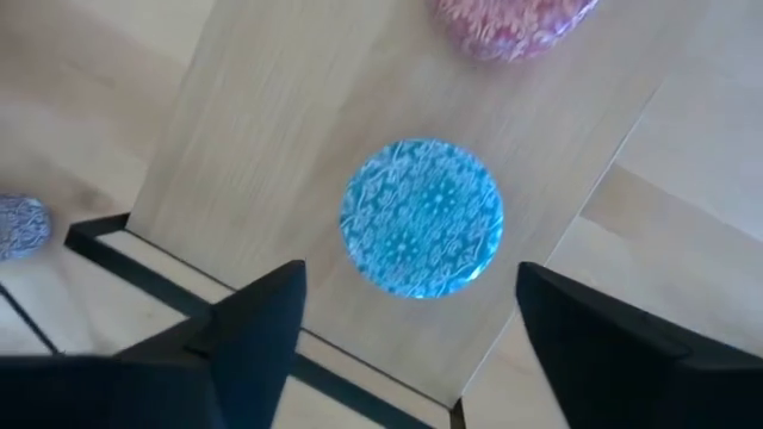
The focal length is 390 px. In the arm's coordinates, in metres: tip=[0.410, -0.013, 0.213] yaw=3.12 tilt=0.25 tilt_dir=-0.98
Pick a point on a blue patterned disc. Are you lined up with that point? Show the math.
Blue patterned disc: pixel (420, 217)
Spot straight below the gripper: (423, 247)
Offset right in the picture ≈ -0.001 m
Offset up in the picture ≈ 0.011 m
Picture right, in the arm's axes = (cos(yaw), sin(yaw)) = (cos(3.12), sin(3.12)) = (-1.000, 0.022)
Picture up, in the arm's axes = (-sin(yaw), cos(yaw)) = (-0.022, -1.000)
Move = offset right × picture right + offset up × picture up = -0.001 × (-1.000, 0.022) + 0.011 × (-0.022, -1.000) = (0.001, -0.011) m
Goal = tip + move = (0.410, -0.013) + (0.001, -0.011) = (0.411, -0.024) m
Length of the move = √(0.001² + (-0.011)²) = 0.011 m
Lined up (within 0.02 m)? 0.011 < 0.02, so yes
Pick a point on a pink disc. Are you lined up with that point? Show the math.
Pink disc: pixel (513, 25)
Spot straight below the gripper: (423, 247)
Offset right in the picture ≈ 0.028 m
Offset up in the picture ≈ 0.077 m
Picture right, in the arm's axes = (cos(yaw), sin(yaw)) = (cos(3.12), sin(3.12)) = (-1.000, 0.022)
Picture up, in the arm's axes = (-sin(yaw), cos(yaw)) = (-0.022, -1.000)
Move = offset right × picture right + offset up × picture up = 0.028 × (-1.000, 0.022) + 0.077 × (-0.022, -1.000) = (-0.030, -0.076) m
Goal = tip + move = (0.410, -0.013) + (-0.030, -0.076) = (0.380, -0.089) m
Length of the move = √((-0.030)² + (-0.076)²) = 0.082 m
Lined up (within 0.02 m)? 0.082 ≥ 0.02, so no
